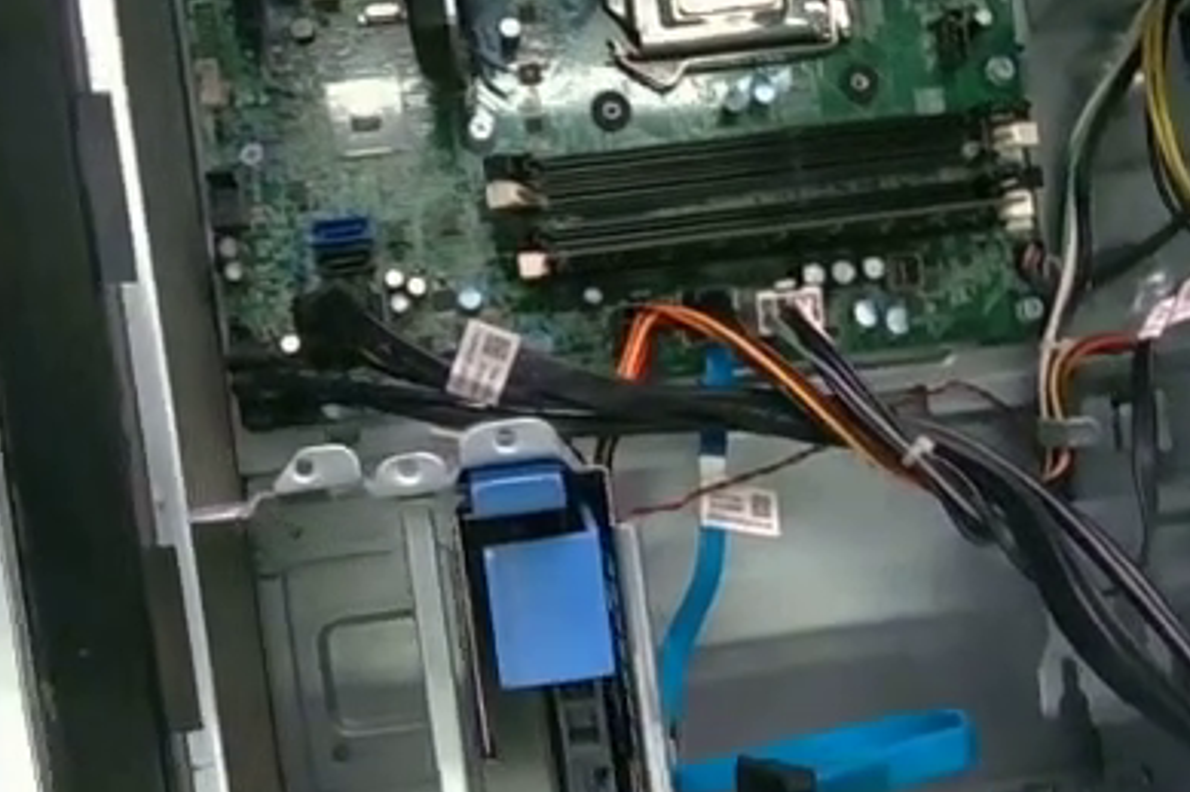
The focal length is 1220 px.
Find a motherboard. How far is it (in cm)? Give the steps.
Location: (573, 32)
Edge pixels: (191, 53), (1020, 53)
Span in pixels = 1020 - 191 = 829 px
True span ~ 24.6 cm
Distance = focal length * true span / span in pixels = 1220 * 24.6 / 829 = 36.2 cm
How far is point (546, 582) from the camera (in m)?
0.220
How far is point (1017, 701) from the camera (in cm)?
39.0
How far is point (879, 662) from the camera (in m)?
0.388
